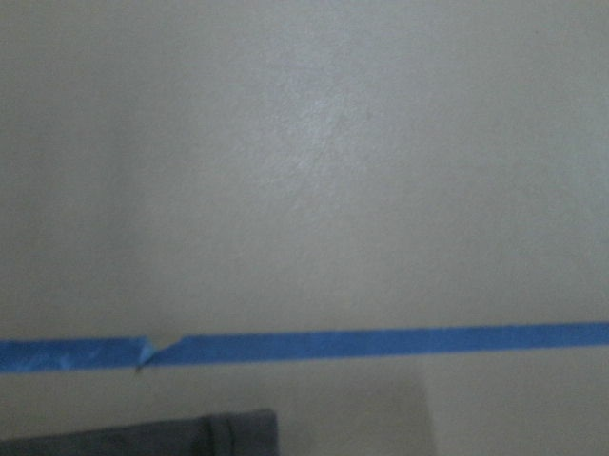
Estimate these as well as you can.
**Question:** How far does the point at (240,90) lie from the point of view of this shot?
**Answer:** 19.5 cm

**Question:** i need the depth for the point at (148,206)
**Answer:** 17.0 cm

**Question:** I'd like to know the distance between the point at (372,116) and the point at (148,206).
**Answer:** 10.8 cm

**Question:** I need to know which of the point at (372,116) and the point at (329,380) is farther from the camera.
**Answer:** the point at (372,116)

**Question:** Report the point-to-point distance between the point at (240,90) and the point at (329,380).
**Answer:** 12.8 cm

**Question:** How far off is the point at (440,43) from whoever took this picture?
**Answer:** 23.1 cm

